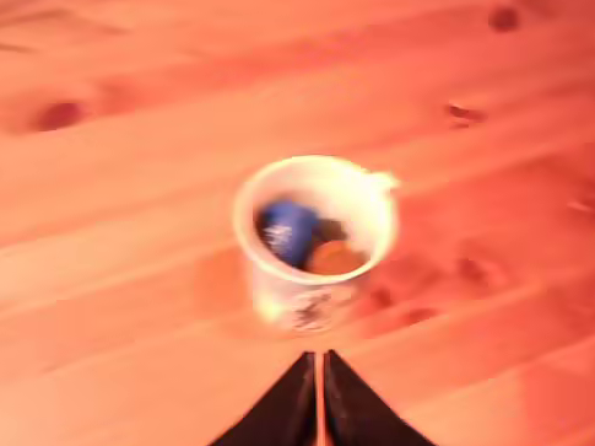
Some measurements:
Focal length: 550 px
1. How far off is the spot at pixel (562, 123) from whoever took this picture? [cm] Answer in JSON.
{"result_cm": 46.5}
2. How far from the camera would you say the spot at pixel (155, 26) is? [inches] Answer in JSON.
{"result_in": 19.4}
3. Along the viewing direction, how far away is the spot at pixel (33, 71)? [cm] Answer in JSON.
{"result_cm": 45.0}
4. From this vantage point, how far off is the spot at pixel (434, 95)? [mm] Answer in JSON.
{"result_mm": 473}
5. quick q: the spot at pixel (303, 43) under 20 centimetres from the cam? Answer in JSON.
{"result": false}
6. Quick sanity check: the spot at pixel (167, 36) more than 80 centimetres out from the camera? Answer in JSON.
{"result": false}
